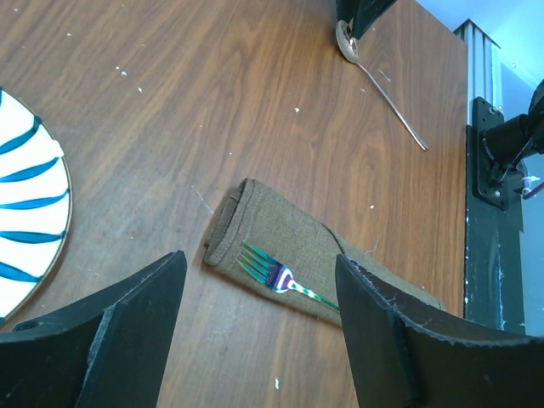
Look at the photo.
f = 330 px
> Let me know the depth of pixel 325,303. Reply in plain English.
29.2 cm.
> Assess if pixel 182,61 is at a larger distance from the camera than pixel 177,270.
yes
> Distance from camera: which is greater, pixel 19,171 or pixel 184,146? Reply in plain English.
Farther: pixel 184,146
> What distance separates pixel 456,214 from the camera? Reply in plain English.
Its depth is about 45.6 cm.
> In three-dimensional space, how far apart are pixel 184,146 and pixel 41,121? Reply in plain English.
About 10.7 cm.
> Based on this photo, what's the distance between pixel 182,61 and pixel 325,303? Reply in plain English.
I get 26.8 cm.
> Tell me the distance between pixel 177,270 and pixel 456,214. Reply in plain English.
About 43.2 cm.
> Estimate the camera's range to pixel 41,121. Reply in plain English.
That's 23.3 cm.
